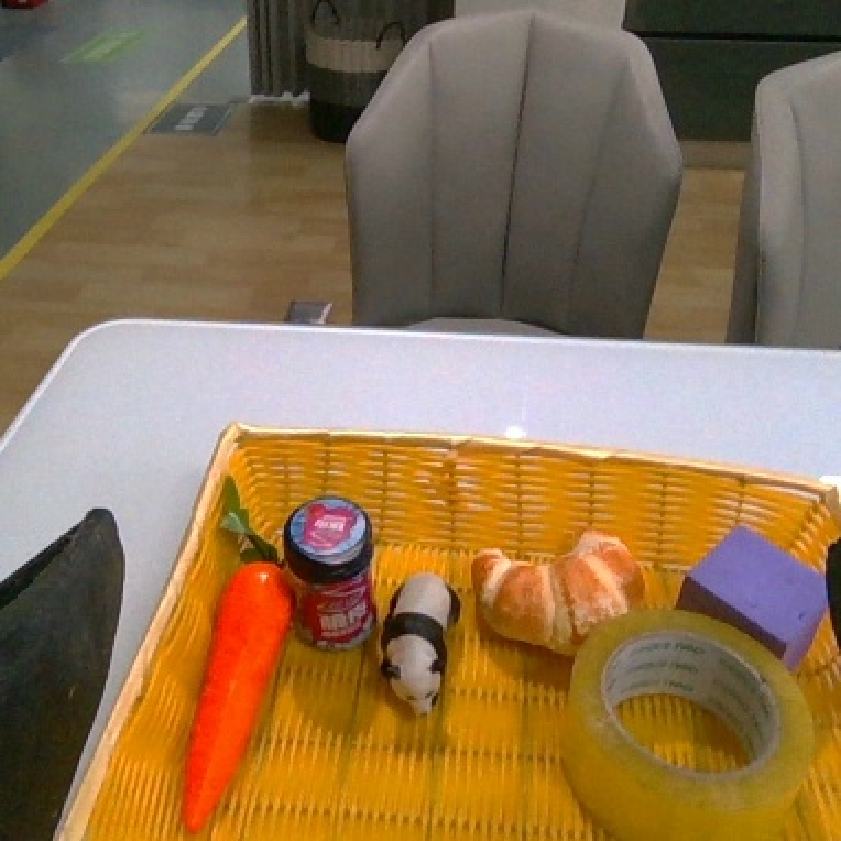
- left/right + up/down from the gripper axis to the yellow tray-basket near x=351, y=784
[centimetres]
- Left by 2.5 cm; down by 32.0 cm.
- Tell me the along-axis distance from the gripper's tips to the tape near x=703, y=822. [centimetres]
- 14.6 cm.
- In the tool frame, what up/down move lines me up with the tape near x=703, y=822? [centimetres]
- Down by 28.6 cm.
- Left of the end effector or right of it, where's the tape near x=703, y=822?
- Right.
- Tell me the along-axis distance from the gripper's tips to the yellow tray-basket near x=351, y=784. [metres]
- 0.187 m.
